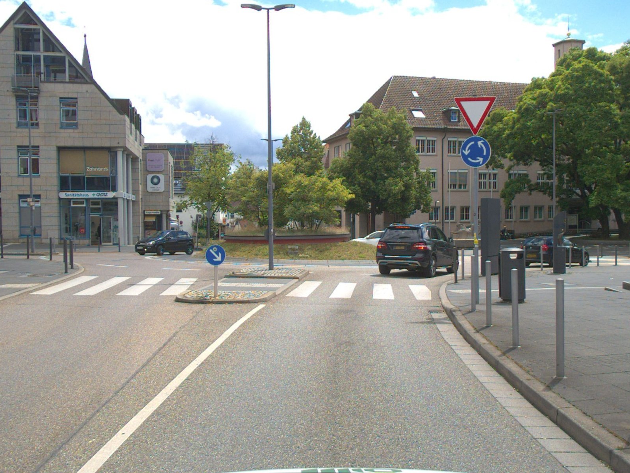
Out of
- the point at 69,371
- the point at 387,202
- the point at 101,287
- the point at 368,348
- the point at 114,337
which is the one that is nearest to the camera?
the point at 69,371

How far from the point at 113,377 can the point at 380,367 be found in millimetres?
2938

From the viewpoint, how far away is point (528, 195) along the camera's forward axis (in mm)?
71743

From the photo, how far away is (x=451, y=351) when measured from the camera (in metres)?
8.36

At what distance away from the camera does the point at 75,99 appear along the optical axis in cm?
4637

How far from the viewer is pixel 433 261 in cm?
2178

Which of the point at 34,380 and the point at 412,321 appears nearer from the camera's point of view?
the point at 34,380

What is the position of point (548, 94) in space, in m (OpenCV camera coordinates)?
(19.21, -11.09, 52.13)

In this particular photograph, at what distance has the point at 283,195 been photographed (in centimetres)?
3488

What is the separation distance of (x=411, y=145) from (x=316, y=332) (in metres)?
49.8

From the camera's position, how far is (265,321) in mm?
10539

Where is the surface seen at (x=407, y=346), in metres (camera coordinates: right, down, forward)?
(1.26, 1.43, 8.65)

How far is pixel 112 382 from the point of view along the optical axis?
6.47 meters

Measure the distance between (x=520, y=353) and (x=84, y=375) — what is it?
4903 millimetres

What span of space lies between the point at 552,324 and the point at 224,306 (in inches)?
240

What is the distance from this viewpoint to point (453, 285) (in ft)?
58.4

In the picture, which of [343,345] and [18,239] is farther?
[18,239]

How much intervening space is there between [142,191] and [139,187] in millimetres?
1377

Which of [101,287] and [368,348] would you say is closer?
[368,348]

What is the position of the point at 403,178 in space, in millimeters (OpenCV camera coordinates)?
(7683, -4780, 55294)

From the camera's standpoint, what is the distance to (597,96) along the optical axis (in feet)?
190

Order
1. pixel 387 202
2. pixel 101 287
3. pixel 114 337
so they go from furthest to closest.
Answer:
pixel 387 202
pixel 101 287
pixel 114 337

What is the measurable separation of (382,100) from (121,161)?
32.9 m
